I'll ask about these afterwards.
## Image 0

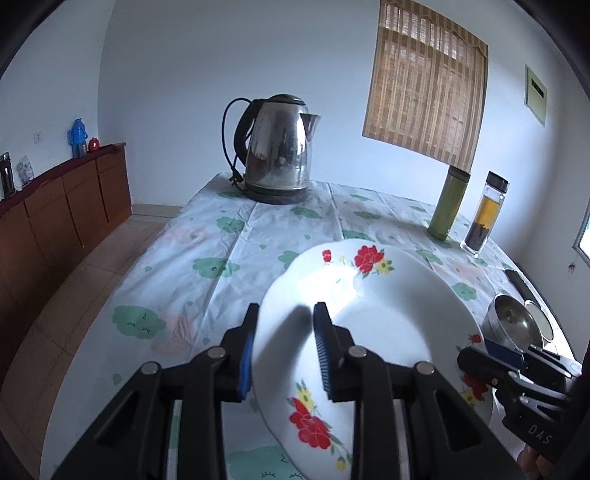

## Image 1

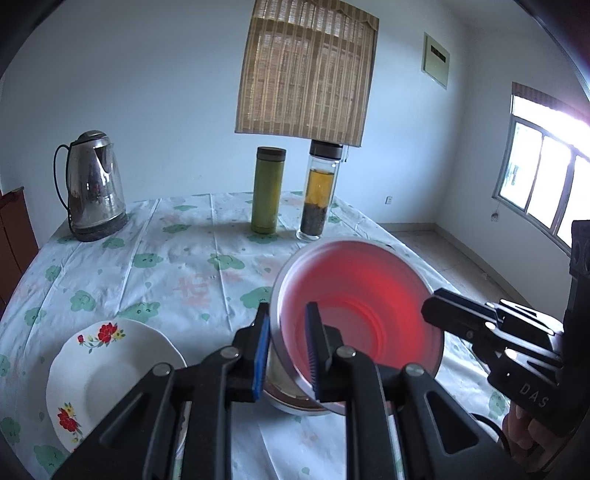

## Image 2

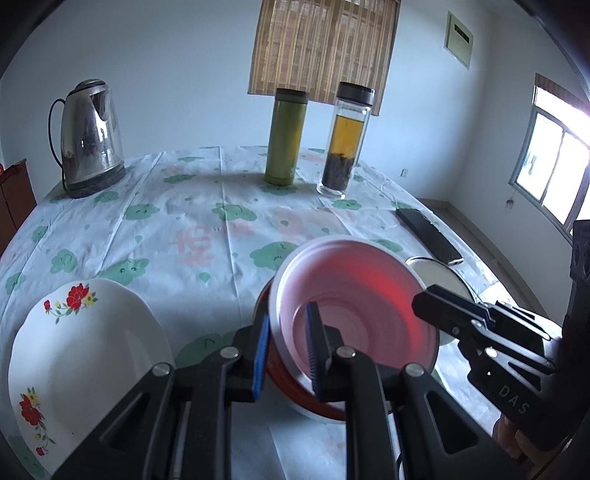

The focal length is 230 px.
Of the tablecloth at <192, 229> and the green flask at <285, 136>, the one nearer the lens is the tablecloth.
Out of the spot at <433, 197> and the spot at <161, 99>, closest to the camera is the spot at <161, 99>.
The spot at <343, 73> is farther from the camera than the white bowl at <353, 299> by 120.9 centimeters.
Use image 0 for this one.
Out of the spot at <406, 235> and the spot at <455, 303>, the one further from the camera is the spot at <406, 235>.
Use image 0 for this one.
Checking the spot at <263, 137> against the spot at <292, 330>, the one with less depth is the spot at <292, 330>.
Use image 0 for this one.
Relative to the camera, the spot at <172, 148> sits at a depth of 165.3 centimeters.
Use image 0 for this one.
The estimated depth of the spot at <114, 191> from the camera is 162.0 centimeters.
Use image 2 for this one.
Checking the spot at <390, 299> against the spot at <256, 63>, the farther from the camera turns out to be the spot at <256, 63>.
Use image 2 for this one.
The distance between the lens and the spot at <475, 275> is 30.9 centimeters.
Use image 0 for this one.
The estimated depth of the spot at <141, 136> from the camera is 156.3 centimeters.
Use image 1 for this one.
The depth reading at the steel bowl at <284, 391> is 15.9 centimeters.
